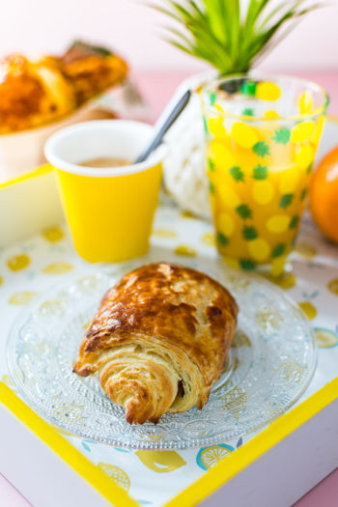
(1) Looking at this photo, would you say the yellow paper cup seen at <107, 190> is nearer to the camera than the clear glass plate seen at <231, 400>?
Solution: no
(2) distance camera the pineapple print glass seen at <261, 163>
In centimeters, please.
Solution: Maybe 67.7 cm.
(3) Can you tell how far the point at <148, 356> is from the camera (centimeters)?
Solution: Estimated at 57.0 cm.
